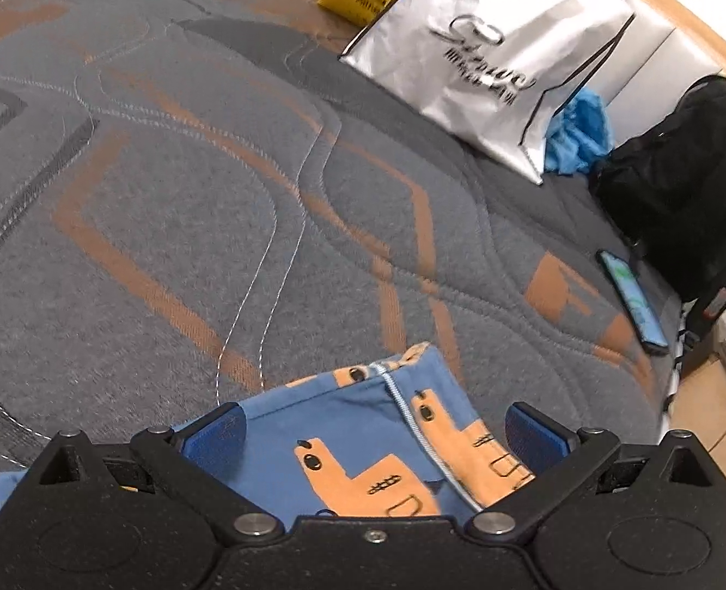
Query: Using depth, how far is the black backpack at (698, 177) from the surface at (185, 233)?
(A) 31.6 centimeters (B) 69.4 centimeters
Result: B
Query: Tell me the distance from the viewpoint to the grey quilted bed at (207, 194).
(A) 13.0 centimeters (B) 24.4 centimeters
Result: B
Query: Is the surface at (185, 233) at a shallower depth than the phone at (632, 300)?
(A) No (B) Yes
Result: B
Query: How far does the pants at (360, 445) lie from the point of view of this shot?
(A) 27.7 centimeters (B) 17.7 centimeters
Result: B
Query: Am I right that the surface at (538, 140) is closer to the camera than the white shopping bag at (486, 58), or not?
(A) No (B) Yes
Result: A
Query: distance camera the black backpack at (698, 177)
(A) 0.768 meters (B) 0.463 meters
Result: B
